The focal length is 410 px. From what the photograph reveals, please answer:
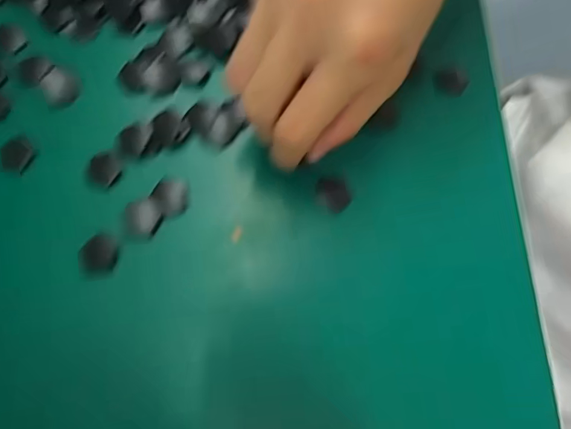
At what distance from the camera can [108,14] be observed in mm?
247

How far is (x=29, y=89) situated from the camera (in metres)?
0.23

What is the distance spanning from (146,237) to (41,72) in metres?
0.12

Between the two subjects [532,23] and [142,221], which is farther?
[532,23]

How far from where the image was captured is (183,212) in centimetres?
21.0

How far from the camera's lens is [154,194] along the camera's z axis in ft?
0.69

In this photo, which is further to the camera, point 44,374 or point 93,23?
point 93,23

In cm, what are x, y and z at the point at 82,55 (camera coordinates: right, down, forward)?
(-11.9, -9.3, 24.2)

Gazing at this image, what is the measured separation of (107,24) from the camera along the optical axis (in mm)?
246

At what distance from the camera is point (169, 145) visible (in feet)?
0.72

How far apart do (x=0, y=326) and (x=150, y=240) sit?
2.84 inches

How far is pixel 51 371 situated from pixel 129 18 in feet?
0.65

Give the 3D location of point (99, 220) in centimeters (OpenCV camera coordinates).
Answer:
(-9.2, 0.3, 20.3)

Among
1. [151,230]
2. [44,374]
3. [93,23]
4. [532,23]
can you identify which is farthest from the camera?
[532,23]

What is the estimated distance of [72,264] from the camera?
0.646 feet

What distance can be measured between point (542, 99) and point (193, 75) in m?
0.32

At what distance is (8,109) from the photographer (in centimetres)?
22.7

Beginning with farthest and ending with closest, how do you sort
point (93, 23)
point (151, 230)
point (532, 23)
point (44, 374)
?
point (532, 23)
point (93, 23)
point (151, 230)
point (44, 374)

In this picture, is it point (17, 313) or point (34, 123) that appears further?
point (34, 123)

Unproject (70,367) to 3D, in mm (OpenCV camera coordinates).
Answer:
(-92, 65, 176)

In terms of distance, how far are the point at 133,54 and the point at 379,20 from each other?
0.16 metres

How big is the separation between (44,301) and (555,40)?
1.653ft

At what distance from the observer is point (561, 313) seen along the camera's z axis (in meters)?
0.23
